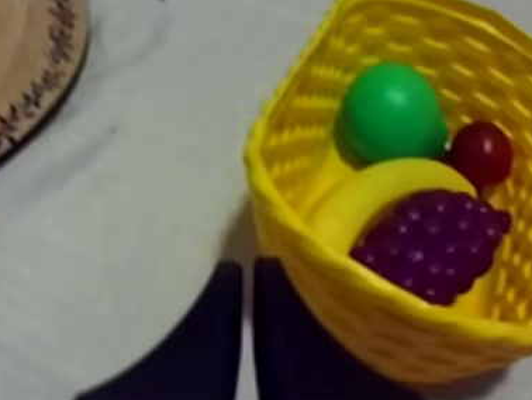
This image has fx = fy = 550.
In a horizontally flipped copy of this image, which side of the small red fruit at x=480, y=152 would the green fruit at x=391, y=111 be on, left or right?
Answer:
right
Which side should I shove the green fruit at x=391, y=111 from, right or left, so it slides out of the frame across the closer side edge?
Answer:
left
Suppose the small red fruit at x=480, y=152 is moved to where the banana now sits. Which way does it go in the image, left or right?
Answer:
left
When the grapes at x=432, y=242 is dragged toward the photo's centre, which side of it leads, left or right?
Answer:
left
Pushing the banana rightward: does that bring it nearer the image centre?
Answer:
no
